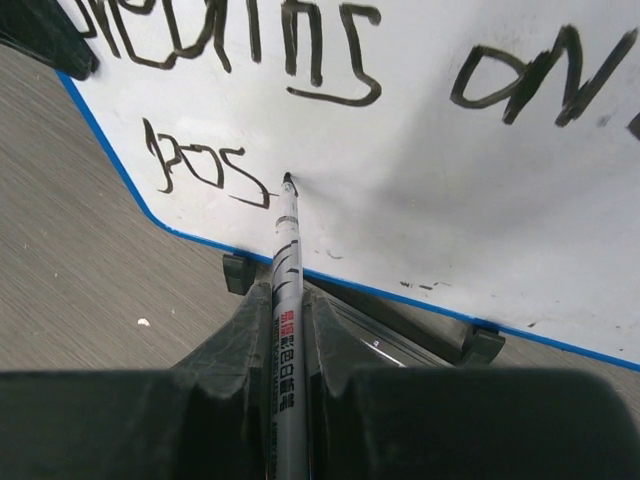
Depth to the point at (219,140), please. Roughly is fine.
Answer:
18cm, roughly.
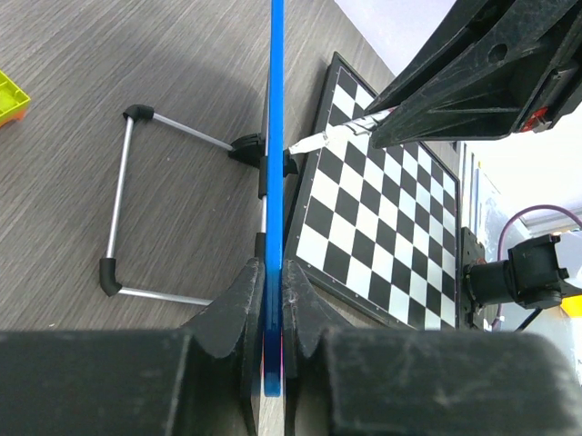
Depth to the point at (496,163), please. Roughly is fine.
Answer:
82cm, roughly.
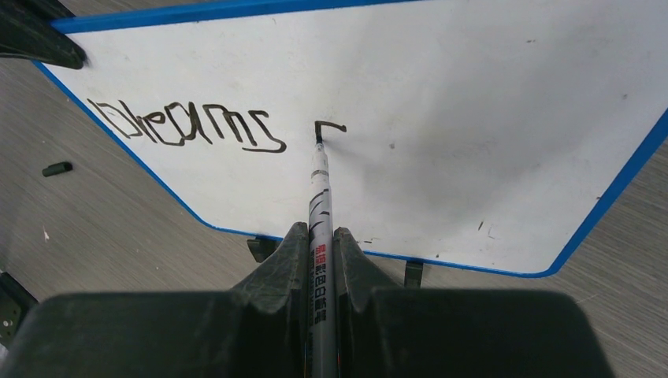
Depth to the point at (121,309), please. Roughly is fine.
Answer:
3cm, roughly.
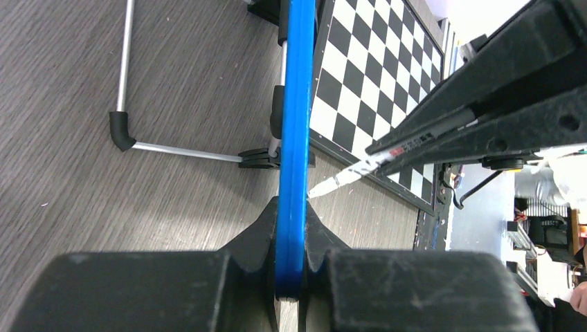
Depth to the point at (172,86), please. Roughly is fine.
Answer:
22cm, roughly.
